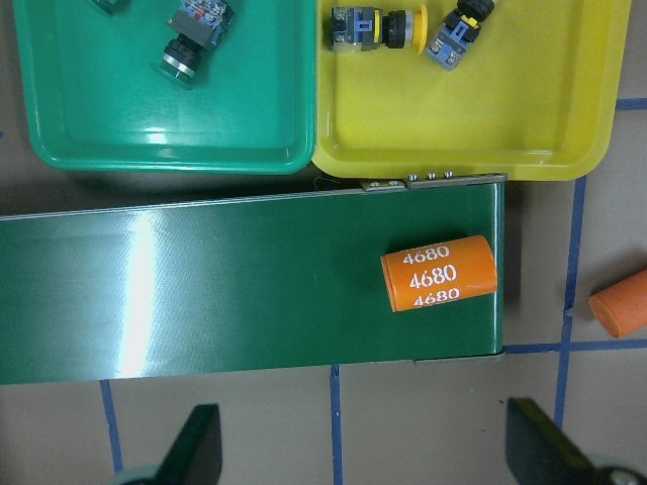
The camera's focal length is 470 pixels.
axial distance tip to the yellow buttons at (378,27)	23.4 cm
